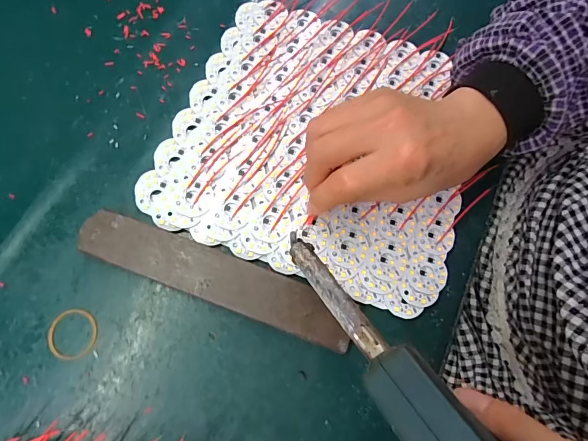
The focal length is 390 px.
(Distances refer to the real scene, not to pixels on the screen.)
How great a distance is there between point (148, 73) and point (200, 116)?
6.3 cm

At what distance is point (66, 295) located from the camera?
0.911ft

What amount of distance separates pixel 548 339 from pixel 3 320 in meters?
0.403

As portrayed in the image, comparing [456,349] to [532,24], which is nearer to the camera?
[532,24]

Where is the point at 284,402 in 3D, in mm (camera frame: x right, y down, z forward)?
(-6, 124, 268)

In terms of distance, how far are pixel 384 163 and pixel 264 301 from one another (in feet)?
0.407

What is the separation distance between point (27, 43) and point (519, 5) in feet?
1.311

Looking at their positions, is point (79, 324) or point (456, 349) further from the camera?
point (456, 349)

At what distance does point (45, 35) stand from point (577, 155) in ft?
1.558

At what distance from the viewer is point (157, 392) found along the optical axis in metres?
0.268

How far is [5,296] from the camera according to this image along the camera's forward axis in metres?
0.276

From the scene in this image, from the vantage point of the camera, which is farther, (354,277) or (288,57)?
(288,57)

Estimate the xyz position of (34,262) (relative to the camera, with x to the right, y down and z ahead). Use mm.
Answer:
(-186, 30, 283)

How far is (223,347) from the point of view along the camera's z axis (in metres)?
0.279

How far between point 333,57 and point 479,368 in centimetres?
30.2

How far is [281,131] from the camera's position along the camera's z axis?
1.058 ft

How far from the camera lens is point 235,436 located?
10.36 inches

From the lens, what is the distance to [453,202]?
12.31 inches

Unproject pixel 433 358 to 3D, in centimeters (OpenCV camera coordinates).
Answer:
(10.1, 10.0, 28.6)

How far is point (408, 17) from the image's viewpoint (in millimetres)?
368

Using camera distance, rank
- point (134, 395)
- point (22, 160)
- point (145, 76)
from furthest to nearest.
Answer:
point (145, 76) → point (22, 160) → point (134, 395)

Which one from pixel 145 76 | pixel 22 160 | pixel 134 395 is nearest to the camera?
pixel 134 395

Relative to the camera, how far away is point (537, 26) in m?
0.274
